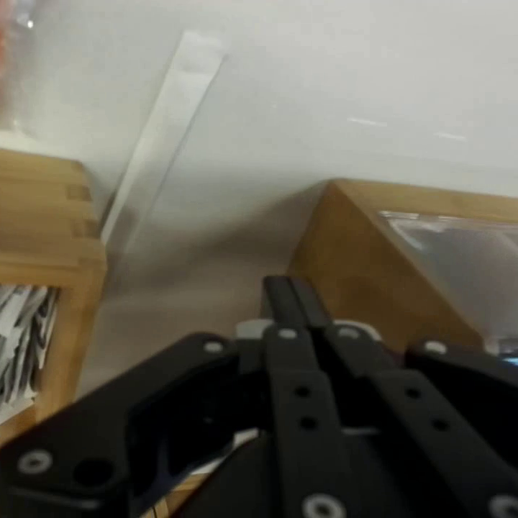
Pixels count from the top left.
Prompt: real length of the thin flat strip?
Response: about 8.9 cm

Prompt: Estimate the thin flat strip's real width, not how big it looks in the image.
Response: about 1.5 cm

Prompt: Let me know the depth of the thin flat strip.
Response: about 19.3 cm

